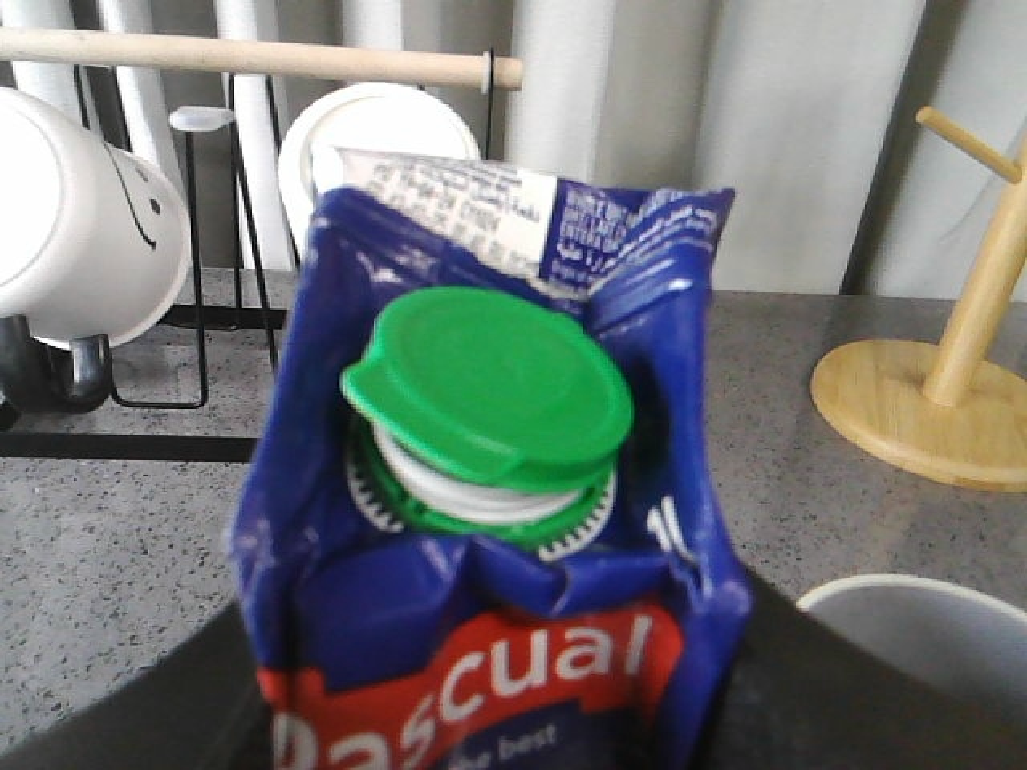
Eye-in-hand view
The breadth of the green cap seen at (483,380) is about 27 millimeters.
The camera sees the wooden mug tree seen at (933,409) at a depth of 422 millimeters.
